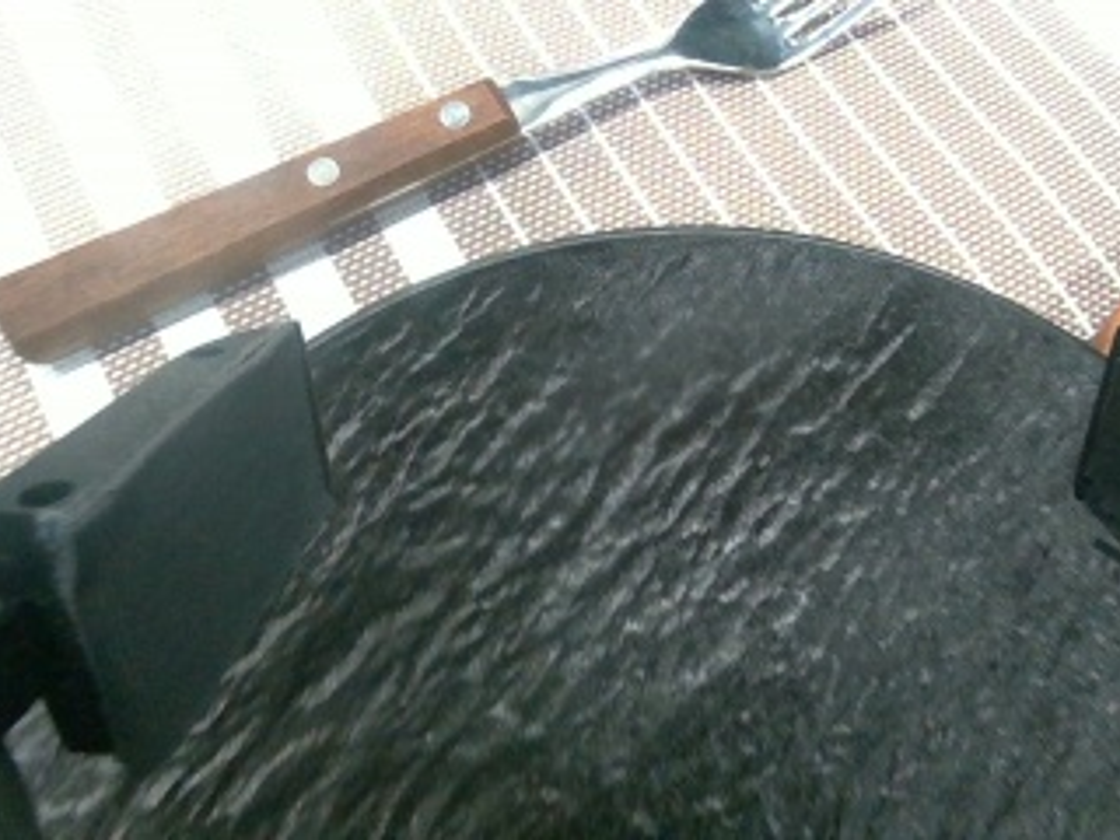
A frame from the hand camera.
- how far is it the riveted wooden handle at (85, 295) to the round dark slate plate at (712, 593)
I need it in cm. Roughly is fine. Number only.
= 12
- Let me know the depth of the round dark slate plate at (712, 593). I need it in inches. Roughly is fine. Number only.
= 5
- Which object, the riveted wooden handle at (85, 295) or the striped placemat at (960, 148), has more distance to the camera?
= striped placemat
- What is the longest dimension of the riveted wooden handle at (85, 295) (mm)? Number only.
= 96
